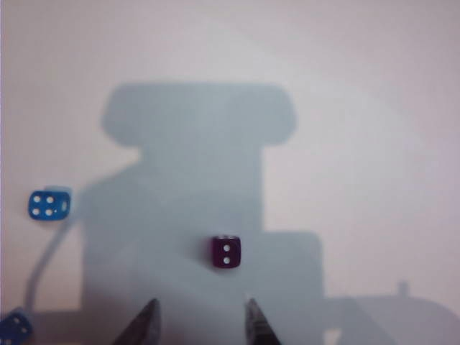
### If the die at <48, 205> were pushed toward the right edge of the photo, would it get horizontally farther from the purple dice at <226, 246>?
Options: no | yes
no

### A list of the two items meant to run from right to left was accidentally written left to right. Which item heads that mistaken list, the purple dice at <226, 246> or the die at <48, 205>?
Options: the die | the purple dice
the die

